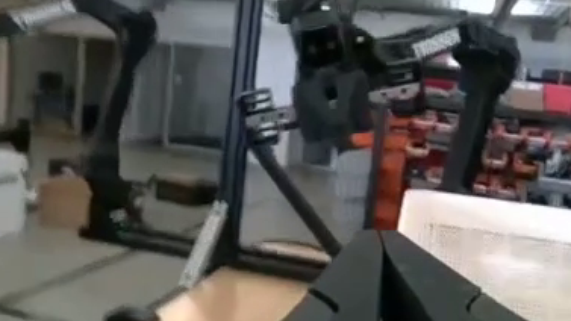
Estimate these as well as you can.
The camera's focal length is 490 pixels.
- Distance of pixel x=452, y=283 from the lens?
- 2.9 inches
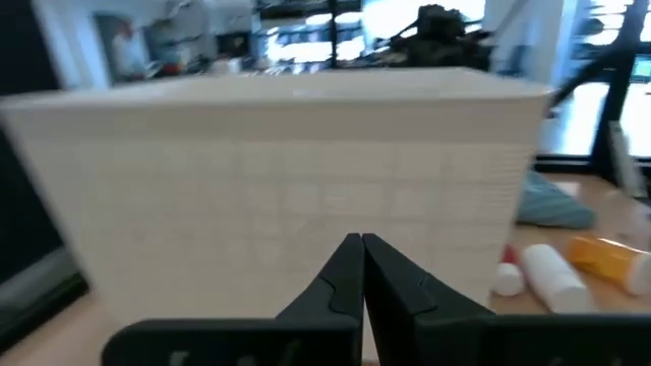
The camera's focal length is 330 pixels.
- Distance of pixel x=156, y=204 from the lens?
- 9.0 inches
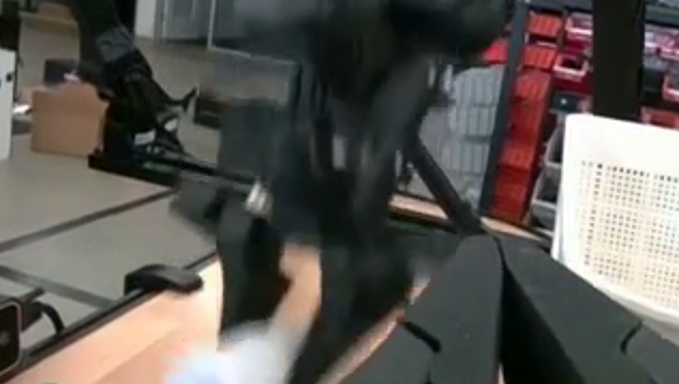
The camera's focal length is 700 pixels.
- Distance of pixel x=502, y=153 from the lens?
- 95.7 inches
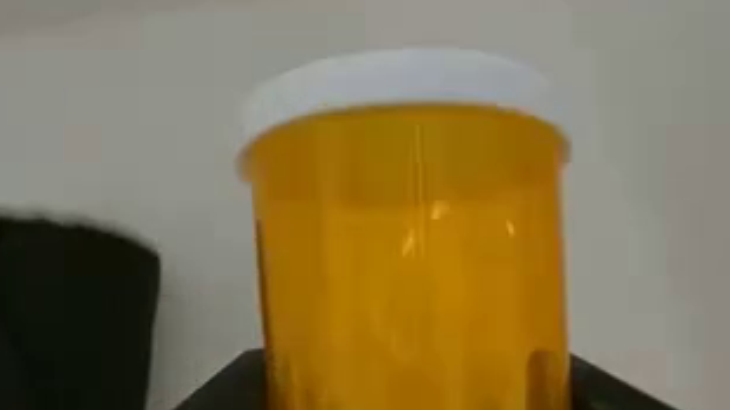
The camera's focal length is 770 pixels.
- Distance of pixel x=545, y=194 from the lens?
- 3.6 inches
